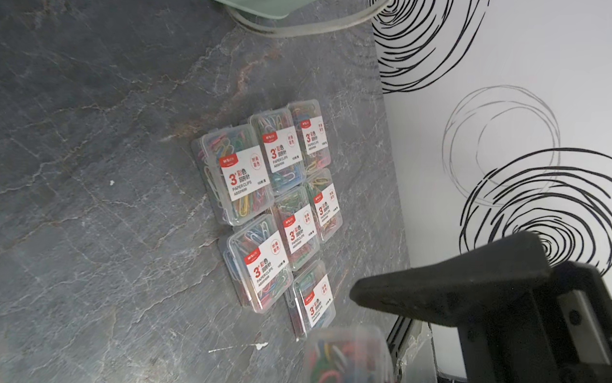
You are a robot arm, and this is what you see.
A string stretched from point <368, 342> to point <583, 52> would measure 23.4 inches.
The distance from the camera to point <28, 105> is 7.5 inches.
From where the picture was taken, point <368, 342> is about 3.7 inches away.
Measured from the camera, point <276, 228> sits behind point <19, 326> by 4.8 inches.
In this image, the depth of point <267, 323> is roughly 12.4 inches.
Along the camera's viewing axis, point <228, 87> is 11.8 inches out.
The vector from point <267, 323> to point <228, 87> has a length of 8.2 inches.
